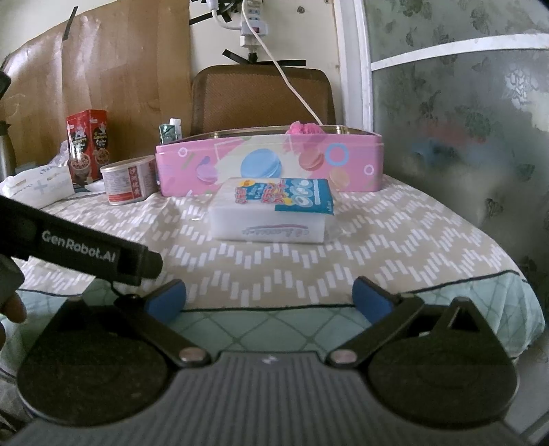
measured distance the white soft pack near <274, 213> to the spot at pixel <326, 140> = 14 centimeters.
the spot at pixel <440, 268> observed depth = 15 centimeters.
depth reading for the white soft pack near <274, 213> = 18 centimeters.
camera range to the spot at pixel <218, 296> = 14 centimeters.
